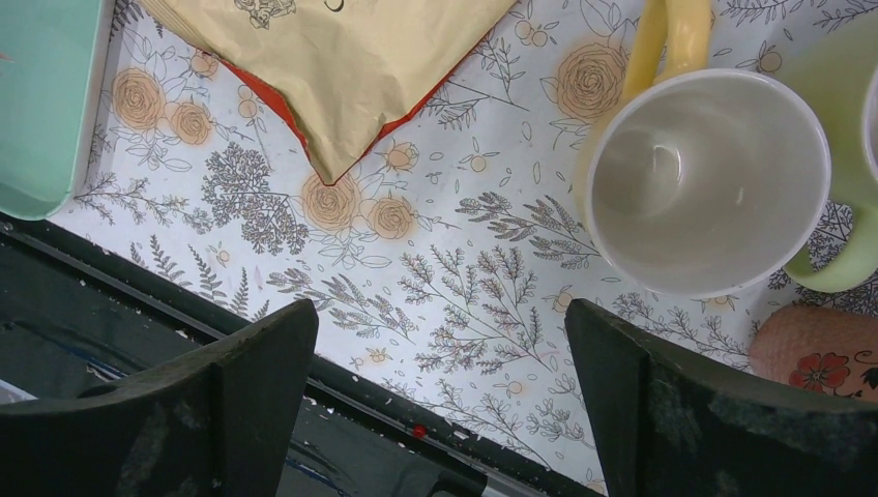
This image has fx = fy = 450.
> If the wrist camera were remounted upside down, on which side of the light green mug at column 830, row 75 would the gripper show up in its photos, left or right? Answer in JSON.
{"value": "right"}
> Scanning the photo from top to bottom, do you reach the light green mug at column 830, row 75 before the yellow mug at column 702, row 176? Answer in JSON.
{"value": "yes"}
